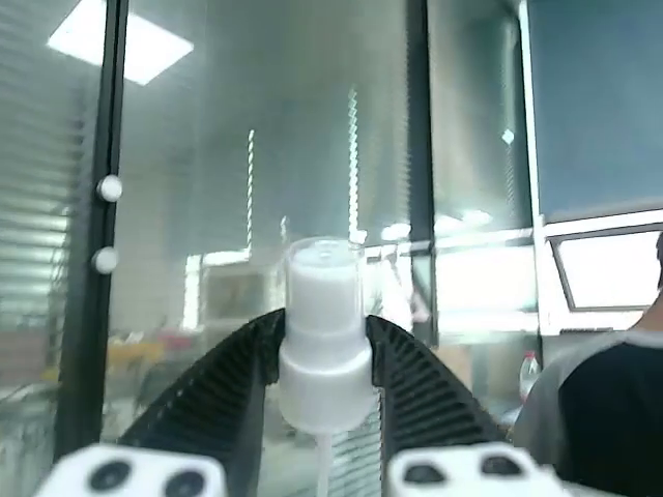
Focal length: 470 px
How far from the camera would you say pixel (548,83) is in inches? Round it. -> roughly 84 inches
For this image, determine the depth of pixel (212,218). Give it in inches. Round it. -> roughly 31 inches
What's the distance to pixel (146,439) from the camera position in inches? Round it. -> roughly 3 inches
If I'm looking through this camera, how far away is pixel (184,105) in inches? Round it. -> roughly 29 inches
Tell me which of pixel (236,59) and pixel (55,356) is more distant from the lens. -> pixel (236,59)
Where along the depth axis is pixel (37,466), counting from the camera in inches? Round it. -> roughly 23 inches
